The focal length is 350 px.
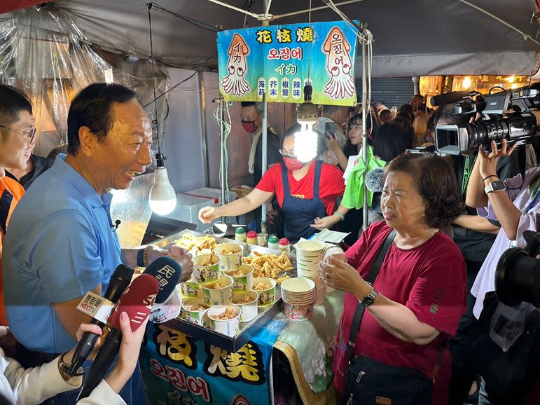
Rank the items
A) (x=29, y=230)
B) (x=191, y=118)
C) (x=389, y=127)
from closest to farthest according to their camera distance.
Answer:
(x=29, y=230), (x=389, y=127), (x=191, y=118)

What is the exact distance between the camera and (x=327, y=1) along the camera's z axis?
2868 mm

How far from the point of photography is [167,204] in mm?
2296

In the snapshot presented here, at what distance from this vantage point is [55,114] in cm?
341

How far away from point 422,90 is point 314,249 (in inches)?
373

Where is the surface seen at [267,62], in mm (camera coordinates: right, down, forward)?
(-25, -1284, 3256)

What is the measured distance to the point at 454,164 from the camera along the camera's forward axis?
3.30 metres

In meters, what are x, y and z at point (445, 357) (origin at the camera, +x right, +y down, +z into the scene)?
(0.94, 0.83, 1.88)

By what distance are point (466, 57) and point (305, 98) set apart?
318cm

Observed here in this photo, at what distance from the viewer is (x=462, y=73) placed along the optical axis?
4813 millimetres

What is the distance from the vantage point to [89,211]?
1506mm

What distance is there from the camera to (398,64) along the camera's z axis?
534cm

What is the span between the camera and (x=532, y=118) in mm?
2068

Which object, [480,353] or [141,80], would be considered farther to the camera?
[141,80]

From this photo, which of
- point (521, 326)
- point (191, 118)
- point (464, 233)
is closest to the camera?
point (521, 326)

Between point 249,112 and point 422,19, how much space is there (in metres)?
2.75

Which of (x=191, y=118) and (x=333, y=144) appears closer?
(x=333, y=144)

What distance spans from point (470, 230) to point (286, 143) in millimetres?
1857

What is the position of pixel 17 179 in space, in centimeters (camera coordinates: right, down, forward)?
(-203, -19, 286)

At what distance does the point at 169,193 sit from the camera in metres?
2.30

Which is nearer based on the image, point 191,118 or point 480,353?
point 480,353

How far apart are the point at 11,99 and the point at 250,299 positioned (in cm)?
180

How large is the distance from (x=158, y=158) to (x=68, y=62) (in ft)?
6.33
